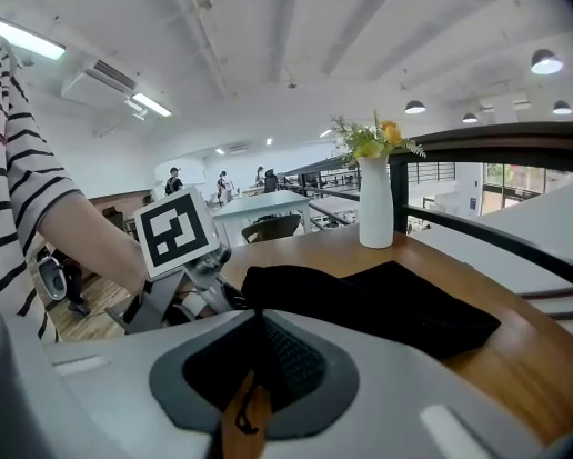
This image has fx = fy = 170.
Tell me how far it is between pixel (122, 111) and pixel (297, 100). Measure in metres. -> 4.27
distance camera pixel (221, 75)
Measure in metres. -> 2.83
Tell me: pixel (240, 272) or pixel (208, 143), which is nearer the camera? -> pixel (240, 272)
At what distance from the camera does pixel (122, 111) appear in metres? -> 2.25
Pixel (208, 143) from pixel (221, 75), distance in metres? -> 1.82
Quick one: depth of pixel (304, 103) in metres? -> 3.76
